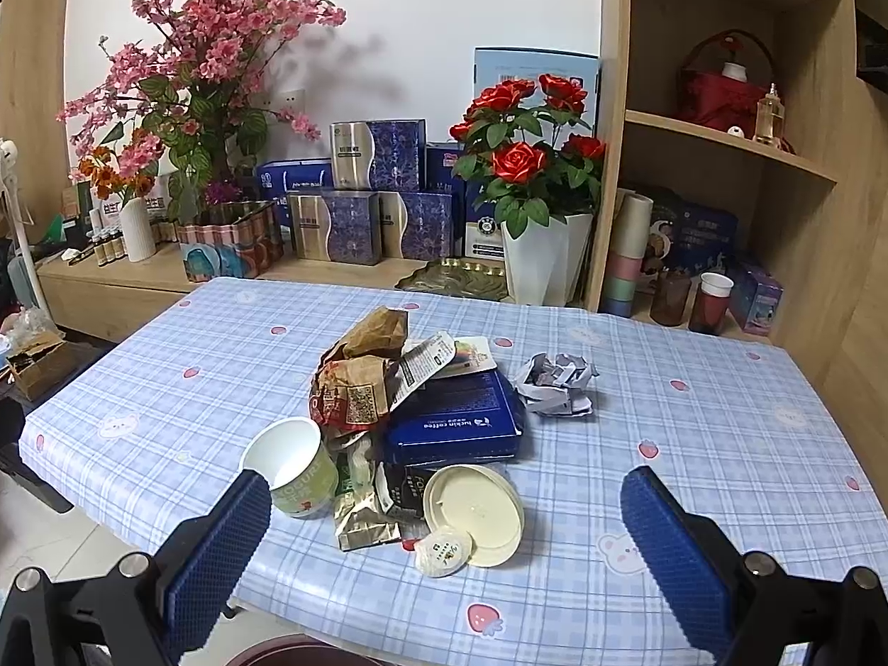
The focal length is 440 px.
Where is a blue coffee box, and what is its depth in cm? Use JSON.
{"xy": [468, 418], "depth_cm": 43.4}
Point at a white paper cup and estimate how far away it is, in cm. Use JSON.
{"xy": [287, 453], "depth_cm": 39.9}
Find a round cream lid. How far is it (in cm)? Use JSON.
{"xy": [468, 498], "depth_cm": 34.8}
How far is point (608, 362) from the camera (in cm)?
60.5
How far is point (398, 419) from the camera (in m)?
0.432
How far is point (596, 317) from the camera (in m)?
0.716
